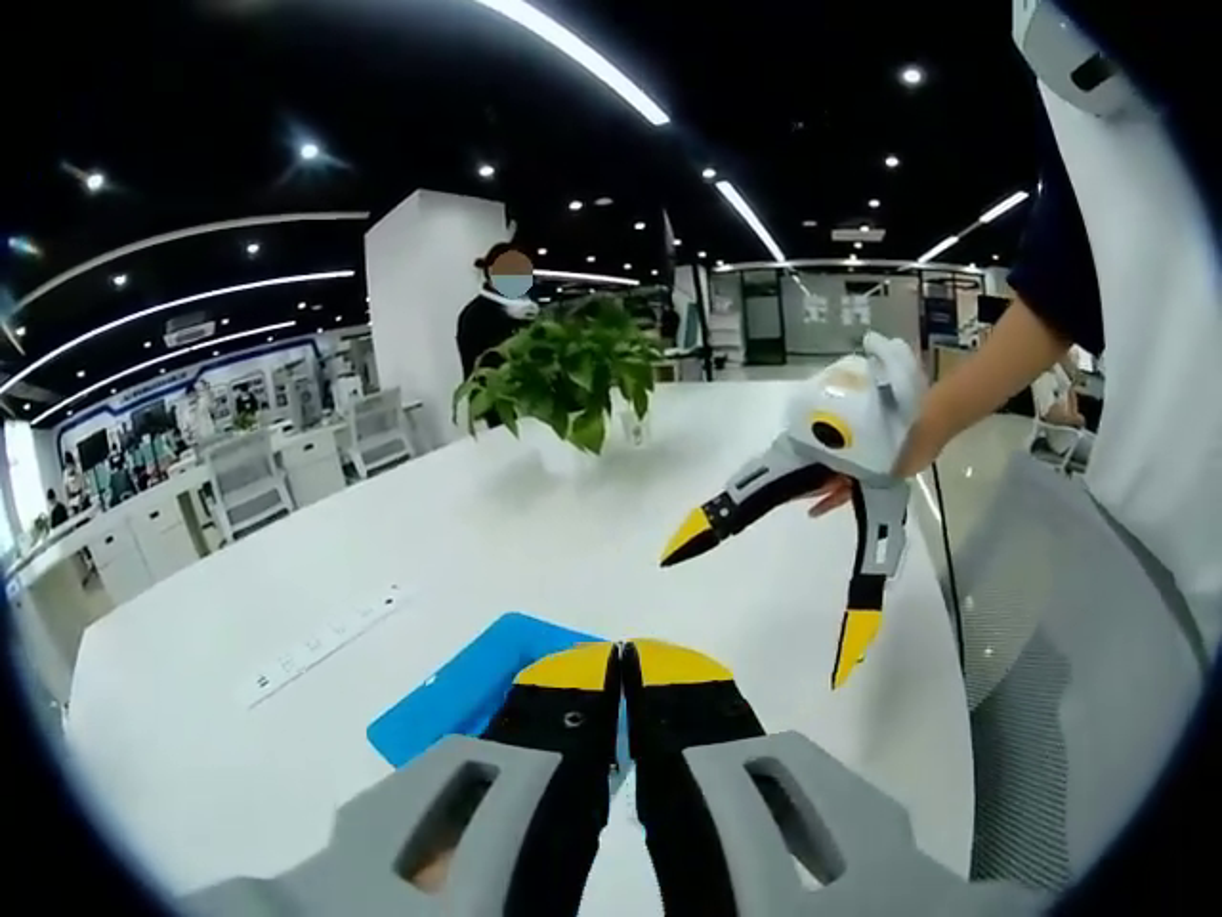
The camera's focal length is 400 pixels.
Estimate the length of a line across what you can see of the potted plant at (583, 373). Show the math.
Actual size ~ 30.9 cm
Endpoints: (509, 428), (643, 330)
Apparent size = sqrt((643 - 509)**2 + (428 - 330)**2) = 166 px
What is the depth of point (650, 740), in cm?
6.0
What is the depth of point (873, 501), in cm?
21.2
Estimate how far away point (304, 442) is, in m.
1.93
